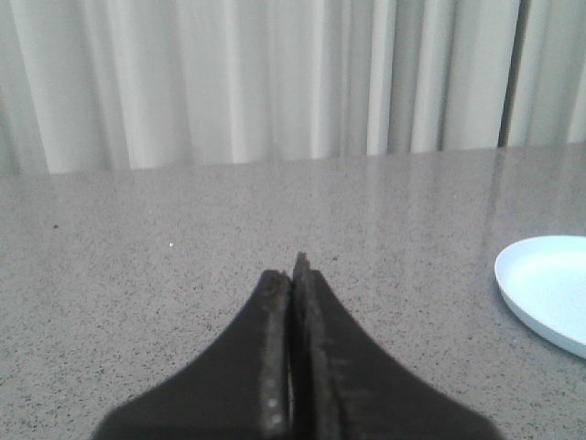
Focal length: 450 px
[INFO] point (259, 302) camera depth (centimeters): 10
[INFO] point (276, 333) camera depth (centimeters): 9
[INFO] point (310, 156) camera depth (centimeters): 80
